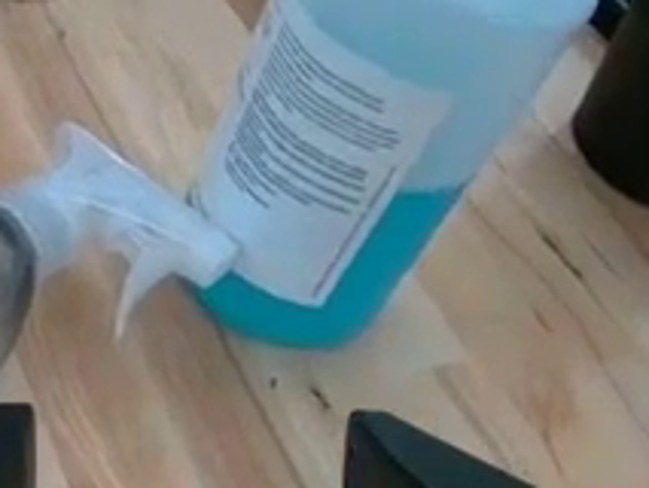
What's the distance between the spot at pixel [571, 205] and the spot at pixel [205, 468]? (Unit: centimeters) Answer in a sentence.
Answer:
The direct distance between the spot at pixel [571, 205] and the spot at pixel [205, 468] works out to 25.0 centimeters.
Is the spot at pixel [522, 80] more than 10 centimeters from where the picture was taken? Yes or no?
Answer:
Yes.
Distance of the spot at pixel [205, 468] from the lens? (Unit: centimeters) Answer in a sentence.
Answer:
The distance from the camera to the spot at pixel [205, 468] is 33.0 centimeters.
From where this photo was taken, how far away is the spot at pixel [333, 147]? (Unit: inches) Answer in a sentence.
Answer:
The spot at pixel [333, 147] has a depth from the camera of 12.1 inches.
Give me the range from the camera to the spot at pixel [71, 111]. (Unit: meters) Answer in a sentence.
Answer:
The camera sees the spot at pixel [71, 111] at a depth of 0.419 meters.
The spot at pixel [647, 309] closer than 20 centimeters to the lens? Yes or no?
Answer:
No.
